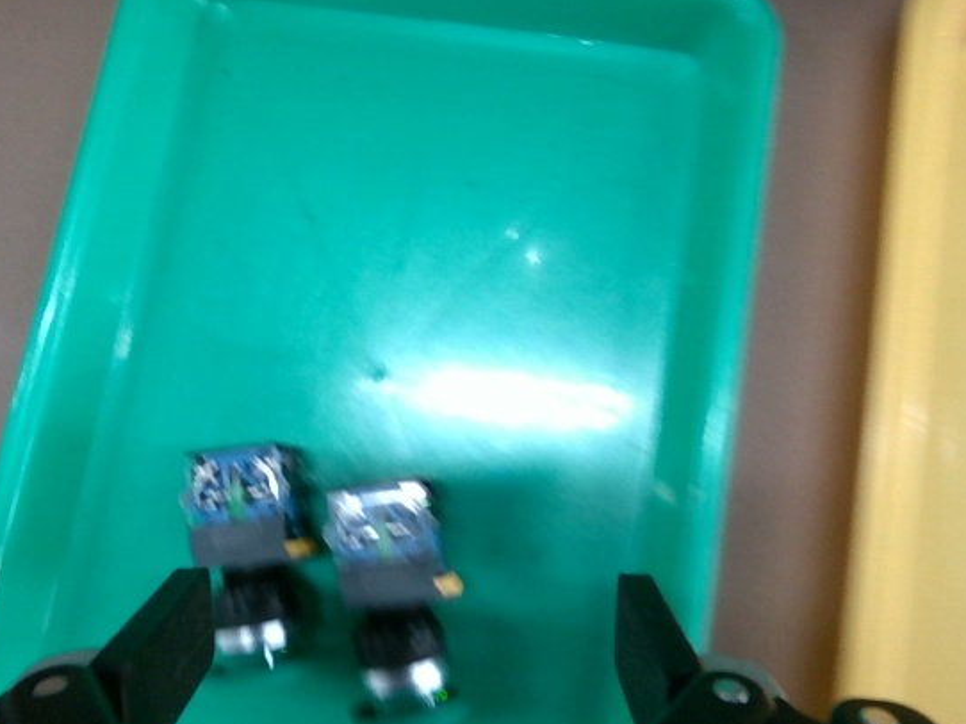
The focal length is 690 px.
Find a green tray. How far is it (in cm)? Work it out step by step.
Position in the image: (426, 232)
Edges: (37, 317), (737, 404)
Span in pixels = √((737 - 37)² + (404 - 317)²) = 705 px
Physical span ≈ 25.2 cm
Depth = focal length · physical span / span in pixels = 690 · 25.2 / 705 = 24.7 cm
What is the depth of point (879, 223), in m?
0.260
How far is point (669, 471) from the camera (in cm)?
24.4
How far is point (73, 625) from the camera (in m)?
0.258
